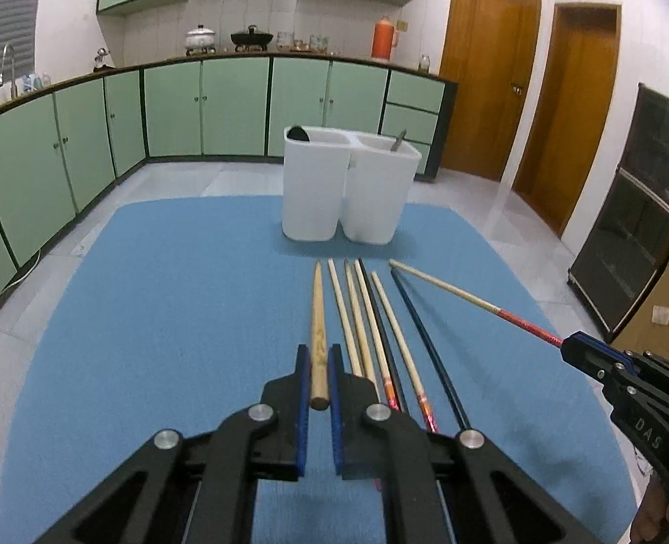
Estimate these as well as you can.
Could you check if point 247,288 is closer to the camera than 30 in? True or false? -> True.
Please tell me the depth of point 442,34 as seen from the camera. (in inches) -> Somewhere near 69.4 in.
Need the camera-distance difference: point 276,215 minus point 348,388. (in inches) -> It's 12.4 in deeper.
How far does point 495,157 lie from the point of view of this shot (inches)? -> Depth: 96.5 in.
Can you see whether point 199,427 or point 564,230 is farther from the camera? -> I'd go with point 564,230.
